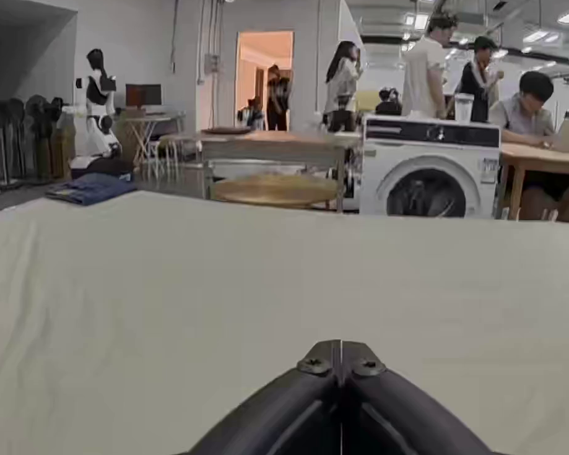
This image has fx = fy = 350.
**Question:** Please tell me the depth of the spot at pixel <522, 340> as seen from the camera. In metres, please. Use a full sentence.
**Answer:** Along the camera's viewing axis, the spot at pixel <522, 340> is 0.395 m out.

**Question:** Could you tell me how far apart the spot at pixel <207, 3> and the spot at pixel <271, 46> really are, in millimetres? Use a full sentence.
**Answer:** The spot at pixel <207, 3> and the spot at pixel <271, 46> sit about 1536 mm from each other.

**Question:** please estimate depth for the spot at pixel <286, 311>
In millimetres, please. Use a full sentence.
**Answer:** The camera is separated from the spot at pixel <286, 311> by 511 mm.

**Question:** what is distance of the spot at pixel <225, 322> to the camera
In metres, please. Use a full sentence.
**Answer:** The range from the camera to the spot at pixel <225, 322> is 0.485 m.

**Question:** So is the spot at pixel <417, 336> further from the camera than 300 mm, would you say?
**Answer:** Yes.

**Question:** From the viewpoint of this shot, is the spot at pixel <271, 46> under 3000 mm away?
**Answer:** No.

